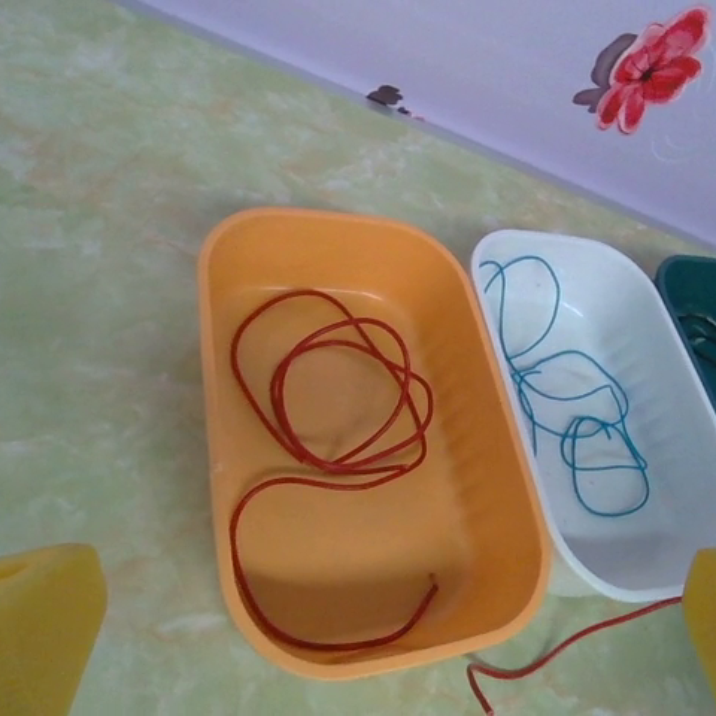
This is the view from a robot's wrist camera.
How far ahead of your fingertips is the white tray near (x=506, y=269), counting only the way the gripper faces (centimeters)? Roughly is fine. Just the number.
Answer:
34
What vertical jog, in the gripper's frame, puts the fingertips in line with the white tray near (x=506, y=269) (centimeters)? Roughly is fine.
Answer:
down: 8
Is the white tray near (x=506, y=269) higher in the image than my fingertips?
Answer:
yes
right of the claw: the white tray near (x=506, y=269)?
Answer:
yes
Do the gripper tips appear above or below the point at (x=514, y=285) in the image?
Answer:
below
